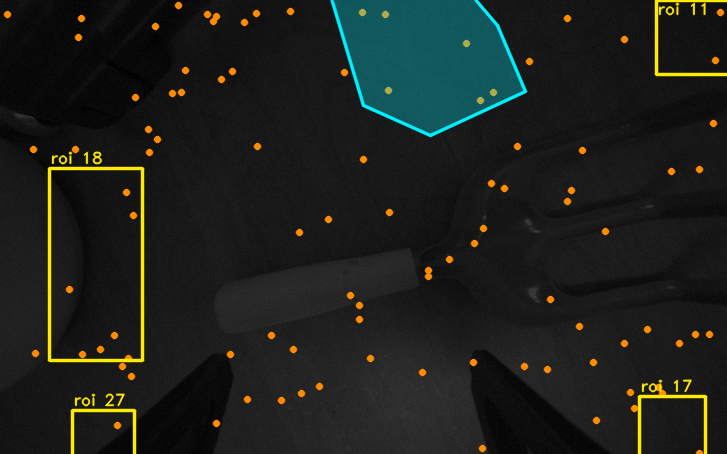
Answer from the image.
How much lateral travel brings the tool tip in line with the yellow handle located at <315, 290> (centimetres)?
left by 1.9 centimeters

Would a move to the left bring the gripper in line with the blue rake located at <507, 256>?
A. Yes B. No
B

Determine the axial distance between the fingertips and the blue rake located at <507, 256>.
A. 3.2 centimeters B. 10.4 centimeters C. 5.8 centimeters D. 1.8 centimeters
A

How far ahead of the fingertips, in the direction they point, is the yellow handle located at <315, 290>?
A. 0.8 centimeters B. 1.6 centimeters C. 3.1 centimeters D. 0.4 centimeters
C

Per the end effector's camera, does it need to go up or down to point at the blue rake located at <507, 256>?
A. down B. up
B

